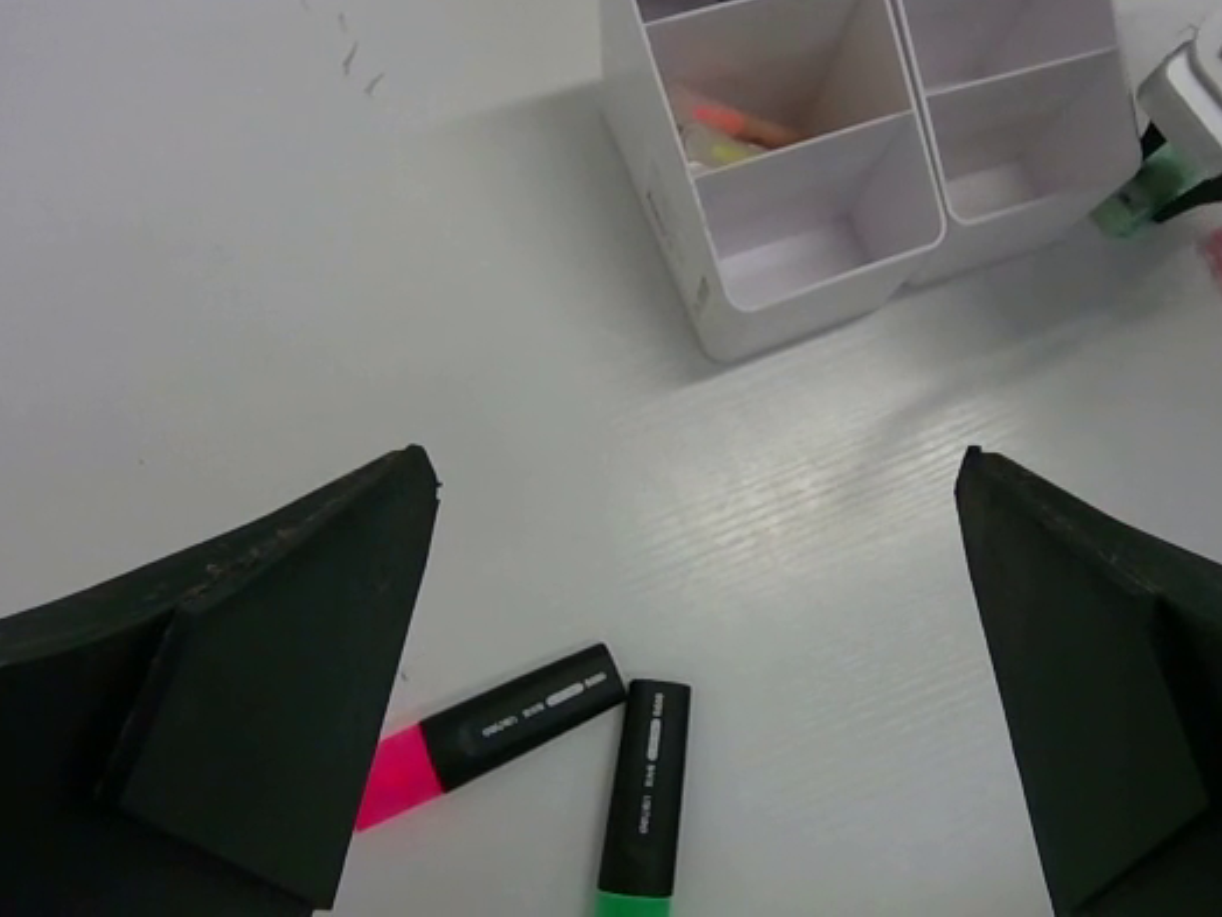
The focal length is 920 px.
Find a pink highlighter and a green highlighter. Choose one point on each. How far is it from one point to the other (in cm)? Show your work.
Pink highlighter: at (493, 731), depth ≈ 33.2 cm
Green highlighter: at (642, 789), depth ≈ 33.4 cm
Gap in the image plane ≈ 5.9 cm
Depth gap = 33.4 - 33.2 = 0.2 cm
Straight-line distance = sqrt(gap in the image plane^2 + depth gap^2) = sqrt(5.9^2 + 0.2^2) = 5.9 cm
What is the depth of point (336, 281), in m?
0.389
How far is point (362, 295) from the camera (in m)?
0.389
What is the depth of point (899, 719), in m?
0.367
